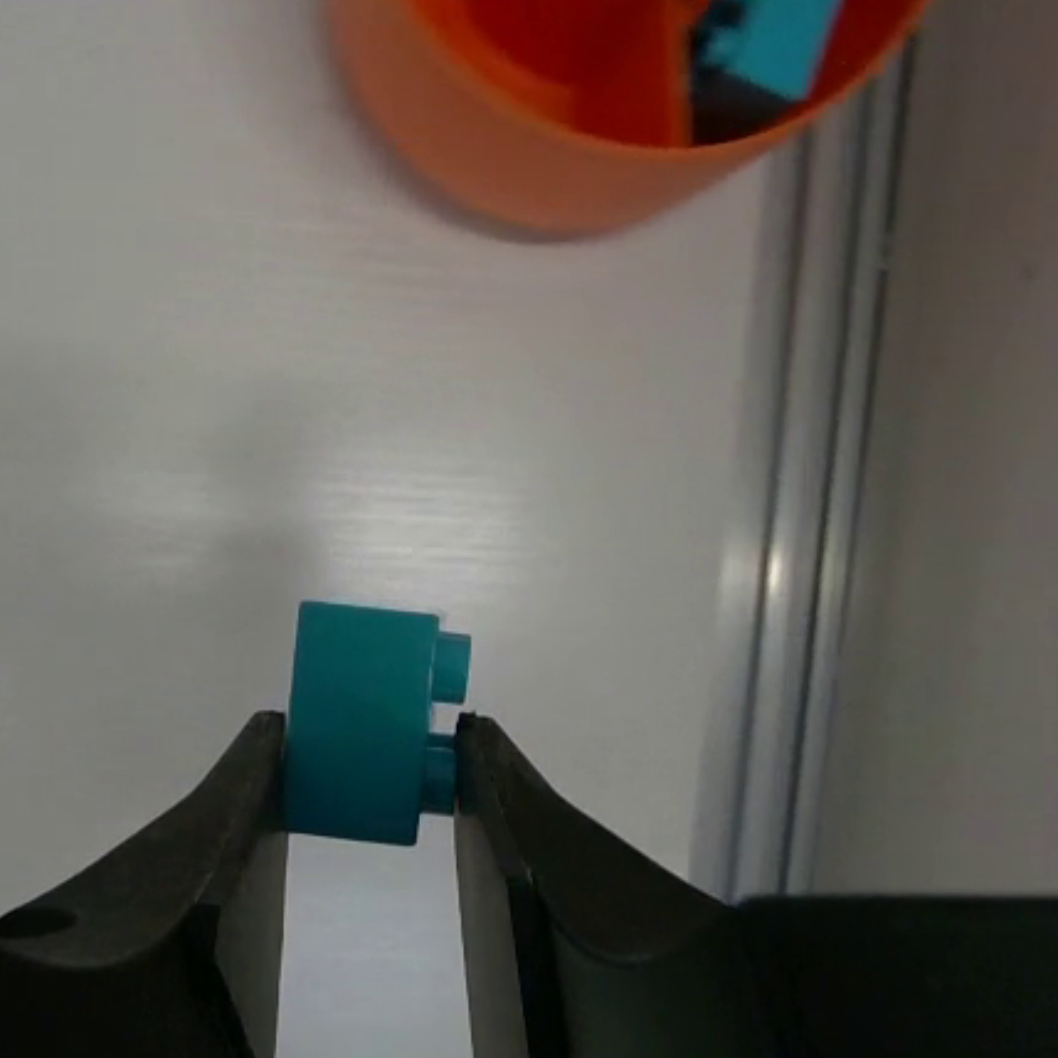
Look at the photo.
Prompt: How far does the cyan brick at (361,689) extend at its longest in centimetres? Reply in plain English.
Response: 3.2 cm.

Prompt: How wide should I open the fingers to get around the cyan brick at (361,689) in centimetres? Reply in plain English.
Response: Probably around 2.1 cm.

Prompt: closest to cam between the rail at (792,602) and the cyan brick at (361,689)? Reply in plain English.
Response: The nearer one is the cyan brick.

